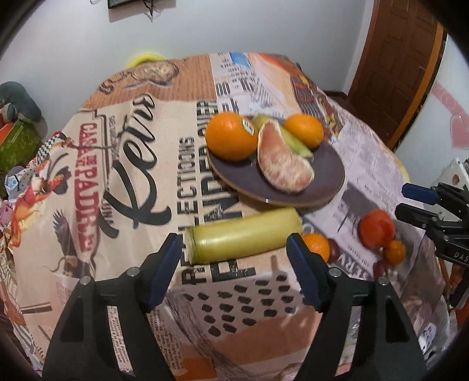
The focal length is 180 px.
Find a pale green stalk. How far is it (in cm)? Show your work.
Location: (243, 234)
Edges: (239, 217), (247, 257)
Size in pixels = √((247 − 239)² + (257 − 217)²) = 41 px
Physical size ≈ 3.8 cm
Distance from the camera = focal length × physical size / size in pixels = 180 × 3.8 / 41 = 16.7 cm
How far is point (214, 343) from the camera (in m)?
0.112
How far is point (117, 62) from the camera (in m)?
0.740
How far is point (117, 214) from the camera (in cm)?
17.3
